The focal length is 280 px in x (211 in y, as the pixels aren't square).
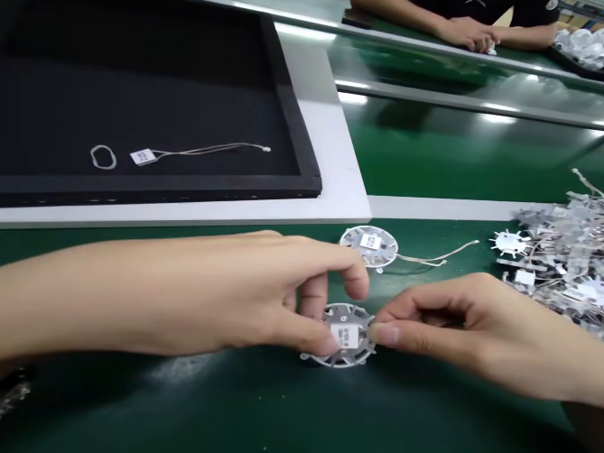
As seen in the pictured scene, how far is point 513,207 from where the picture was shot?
1.023 ft

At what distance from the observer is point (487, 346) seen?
11.9cm

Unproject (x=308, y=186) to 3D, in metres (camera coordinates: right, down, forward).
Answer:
(0.007, -0.047, 0.252)

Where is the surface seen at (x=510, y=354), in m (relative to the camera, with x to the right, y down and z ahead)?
(0.095, 0.078, 0.113)

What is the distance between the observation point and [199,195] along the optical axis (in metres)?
0.25

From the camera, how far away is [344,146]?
1.039ft

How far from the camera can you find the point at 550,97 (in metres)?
0.90

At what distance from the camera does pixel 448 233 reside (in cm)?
28.5

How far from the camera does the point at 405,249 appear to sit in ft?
0.88

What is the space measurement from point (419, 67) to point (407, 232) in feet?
2.06

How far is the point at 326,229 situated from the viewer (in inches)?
11.18

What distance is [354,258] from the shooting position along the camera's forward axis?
15.1 centimetres

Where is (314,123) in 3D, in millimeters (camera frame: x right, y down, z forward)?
(16, -160, 330)
